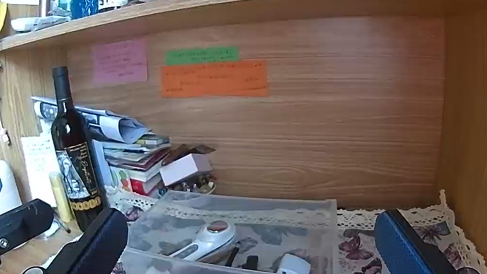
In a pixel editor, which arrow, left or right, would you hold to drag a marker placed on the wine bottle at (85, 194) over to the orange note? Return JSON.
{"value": "right"}

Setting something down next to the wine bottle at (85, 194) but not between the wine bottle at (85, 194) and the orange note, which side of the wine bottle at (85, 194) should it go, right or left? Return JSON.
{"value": "left"}

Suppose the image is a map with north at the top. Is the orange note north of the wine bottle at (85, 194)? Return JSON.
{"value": "yes"}

